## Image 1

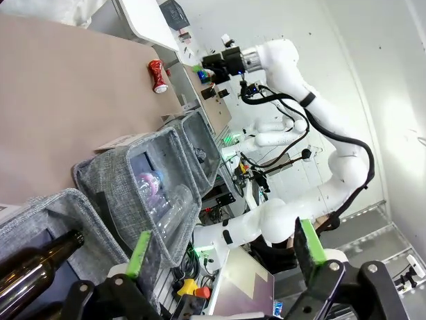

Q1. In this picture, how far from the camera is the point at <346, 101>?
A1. Roughly 3.188 m.

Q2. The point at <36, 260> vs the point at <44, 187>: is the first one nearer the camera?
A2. Yes.

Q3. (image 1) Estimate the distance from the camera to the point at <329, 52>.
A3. Roughly 3.074 m.

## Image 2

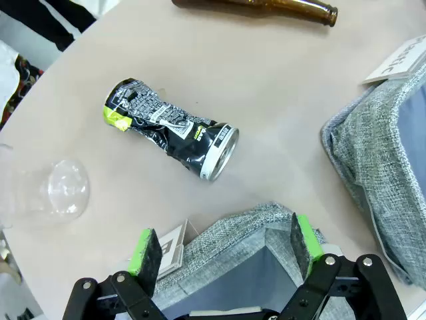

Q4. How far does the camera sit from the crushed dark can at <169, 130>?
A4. Roughly 0.207 m.

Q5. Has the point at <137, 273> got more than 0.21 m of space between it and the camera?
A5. No.

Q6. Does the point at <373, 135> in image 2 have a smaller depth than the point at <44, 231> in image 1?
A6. Yes.

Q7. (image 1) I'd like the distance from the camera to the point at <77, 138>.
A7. Roughly 0.419 m.

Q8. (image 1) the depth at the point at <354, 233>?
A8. Roughly 3.557 m.

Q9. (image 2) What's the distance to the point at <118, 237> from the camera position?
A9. Roughly 0.256 m.

